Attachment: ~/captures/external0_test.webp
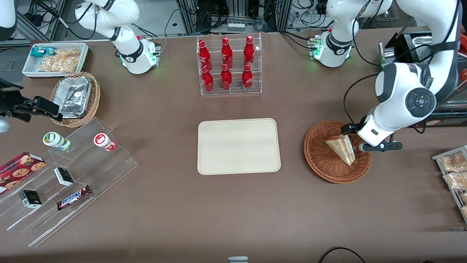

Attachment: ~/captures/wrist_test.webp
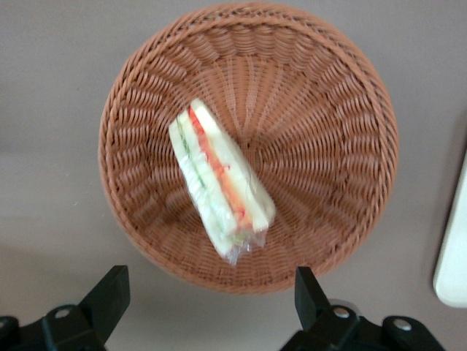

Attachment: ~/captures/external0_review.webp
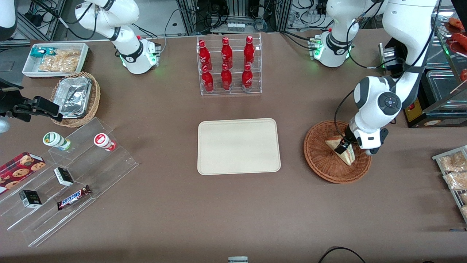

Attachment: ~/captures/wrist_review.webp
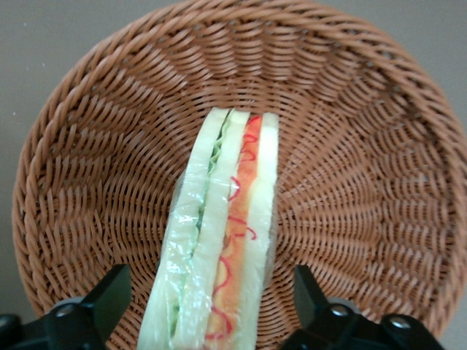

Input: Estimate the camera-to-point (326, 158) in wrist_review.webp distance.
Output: Approximately 213 mm
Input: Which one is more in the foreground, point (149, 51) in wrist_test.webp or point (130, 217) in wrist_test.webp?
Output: Point (149, 51) in wrist_test.webp
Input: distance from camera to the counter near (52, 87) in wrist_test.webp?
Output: Approximately 312 mm
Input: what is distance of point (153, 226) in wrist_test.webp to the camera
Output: Approximately 323 mm
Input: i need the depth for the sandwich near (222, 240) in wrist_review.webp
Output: Approximately 135 mm
